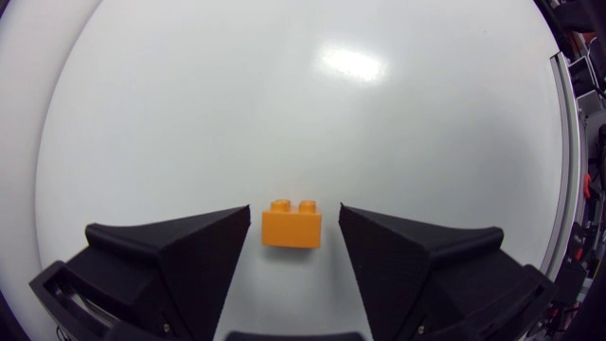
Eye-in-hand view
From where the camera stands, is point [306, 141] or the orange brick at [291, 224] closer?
orange brick at [291, 224]
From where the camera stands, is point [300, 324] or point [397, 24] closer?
point [300, 324]
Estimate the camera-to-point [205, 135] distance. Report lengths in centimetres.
15.3
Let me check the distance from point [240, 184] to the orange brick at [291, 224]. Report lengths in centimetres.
5.0
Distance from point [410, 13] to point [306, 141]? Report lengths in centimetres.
16.2
